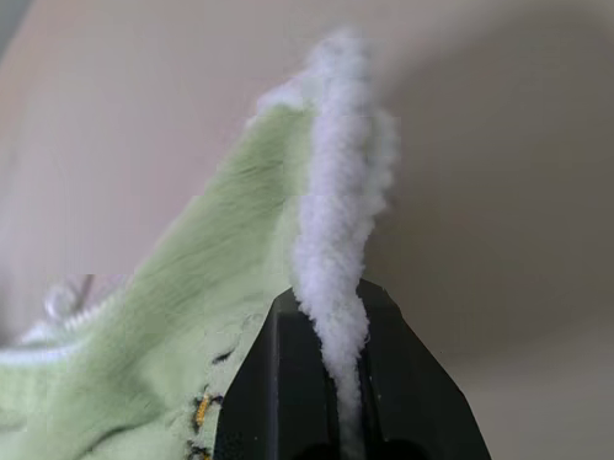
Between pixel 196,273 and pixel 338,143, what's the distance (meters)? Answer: The 3D distance between pixel 196,273 and pixel 338,143 comes to 0.072m.
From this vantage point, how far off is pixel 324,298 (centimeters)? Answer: The range from the camera to pixel 324,298 is 7.0cm.
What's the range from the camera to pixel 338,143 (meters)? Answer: In camera coordinates, pixel 338,143 has a depth of 0.079m.
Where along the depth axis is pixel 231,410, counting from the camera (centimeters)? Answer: Along the camera's viewing axis, pixel 231,410 is 6.1cm out.
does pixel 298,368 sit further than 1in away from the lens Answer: yes
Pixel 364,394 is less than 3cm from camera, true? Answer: no
